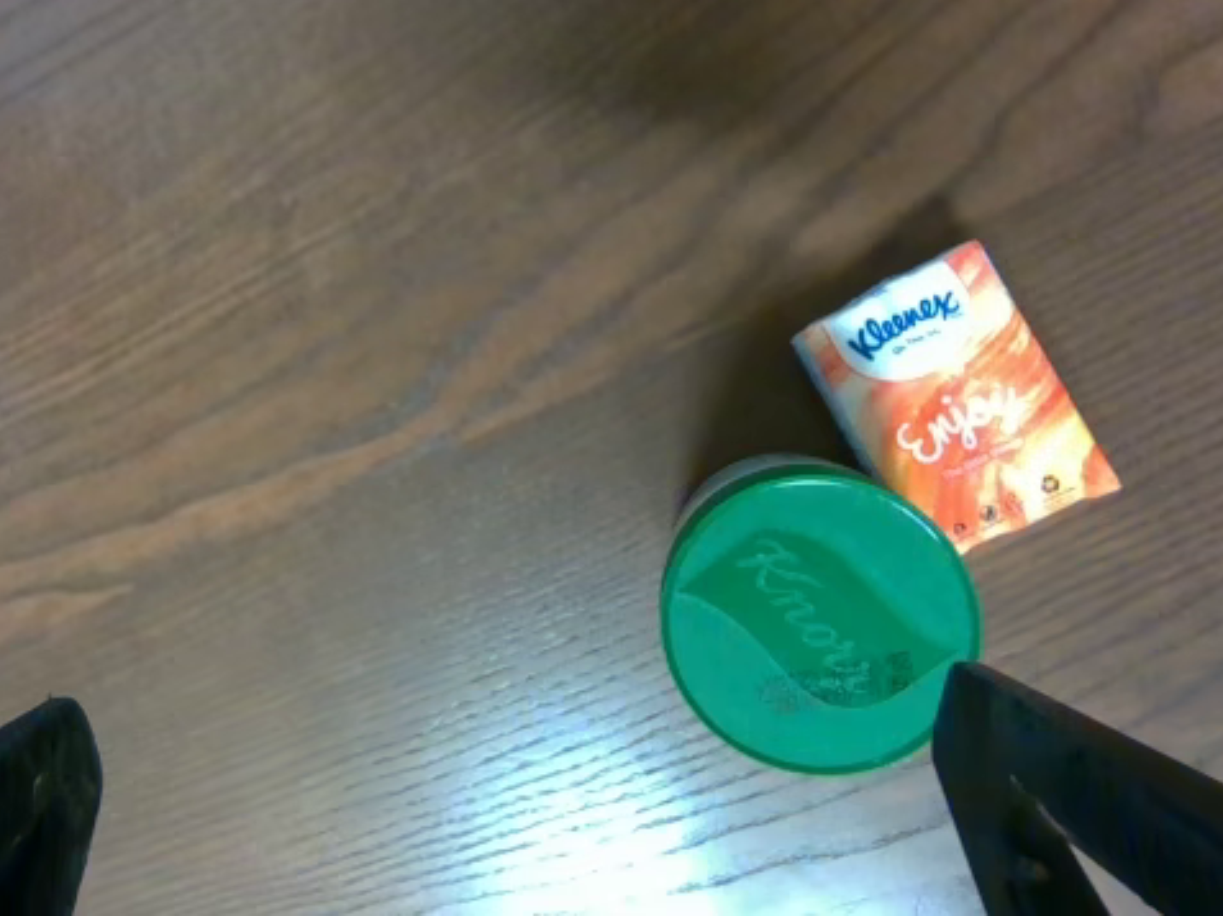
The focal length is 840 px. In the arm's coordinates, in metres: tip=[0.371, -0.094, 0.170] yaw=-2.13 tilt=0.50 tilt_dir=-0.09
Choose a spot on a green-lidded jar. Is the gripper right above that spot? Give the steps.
Green-lidded jar: at (819, 593)
Spot straight below the gripper: (631, 566)
Gap right in the image ~ 0.047 m
Gap up in the image ~ 0.006 m, ignoring height (the point only appears below the landing spot because of the viewpoint)
Image right, in the arm's axes = (cos(yaw), sin(yaw)) = (cos(-2.13), sin(-2.13)) = (-0.531, -0.848)
Image up, in the arm's axes = (-sin(yaw), cos(yaw)) = (0.848, -0.531)
Move = gap right * image right + gap up * image up = 0.047 * (-0.531, -0.848) + 0.006 * (0.848, -0.531) = (-0.020, -0.043) m
New position = tip + move = (0.371, -0.094) + (-0.020, -0.043) = (0.351, -0.137) m
Distance to move = sqrt((-0.020)**2 + (-0.043)**2) = 0.047 m
Lined up (within 0.02 m)? 0.047 >= 0.02, so no
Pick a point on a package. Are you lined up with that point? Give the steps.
Package: at (926, 363)
Spot straight below the gripper: (631, 566)
Gap right in the image ~ 0.080 m
Gap up in the image ~ 0.059 m
Image right, in the arm's axes = (cos(yaw), sin(yaw)) = (cos(-2.13), sin(-2.13)) = (-0.531, -0.848)
Image up, in the arm's axes = (-sin(yaw), cos(yaw)) = (0.848, -0.531)
Move = gap right * image right + gap up * image up = 0.080 * (-0.531, -0.848) + 0.059 * (0.848, -0.531) = (0.008, -0.099) m
New position = tip + move = (0.371, -0.094) + (0.008, -0.099) = (0.379, -0.193) m
Distance to move = sqrt(0.008**2 + (-0.099)**2) = 0.099 m
Lined up (within 0.02 m)? 0.099 >= 0.02, so no
